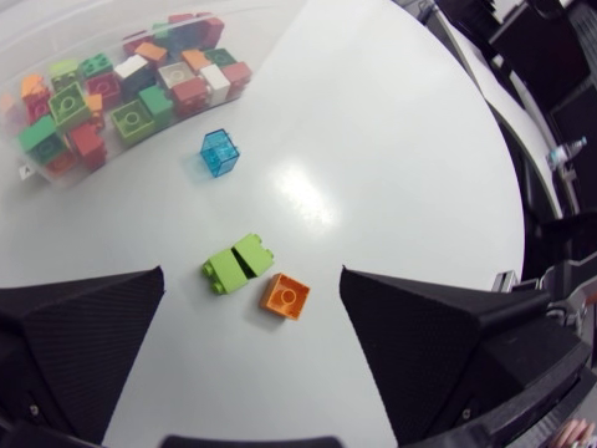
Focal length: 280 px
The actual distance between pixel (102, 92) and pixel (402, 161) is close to thirty-seven centimetres.
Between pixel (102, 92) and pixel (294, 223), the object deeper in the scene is pixel (294, 223).
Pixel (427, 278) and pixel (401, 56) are forty-five centimetres apart.
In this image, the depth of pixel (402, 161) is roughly thirty-eight centimetres.
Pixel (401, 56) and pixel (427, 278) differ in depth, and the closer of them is pixel (427, 278).
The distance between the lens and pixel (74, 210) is nineteen centimetres.
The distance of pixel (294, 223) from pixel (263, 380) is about fifteen centimetres.
